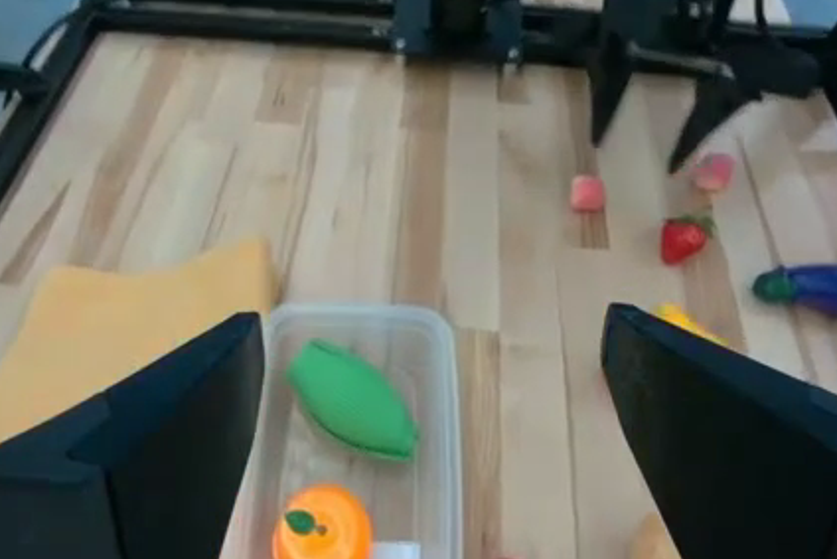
How long is a straight line from the fingertips to the orange fruit at column 322, row 534?
Approximately 265 mm

If you want to line up with the strawberry at column 687, row 230, is it a left or a right move?
Right

how much further does the gripper need to advance to be level with the strawberry at column 687, row 230
Approximately 353 mm

